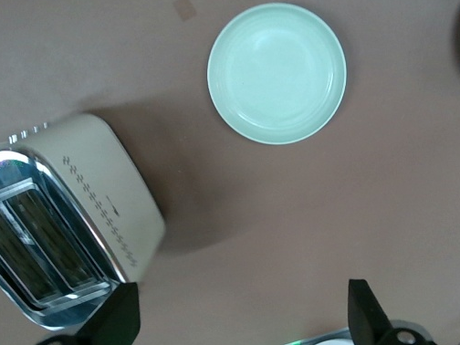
What's the depth to the toaster? Roughly is fine.
0.41 metres
In the real world, how wide is the mint-green plate? Roughly is fine.
0.20 metres
The toaster at (69,223) to the mint-green plate at (277,73), how far? Roughly is fine.
0.33 metres
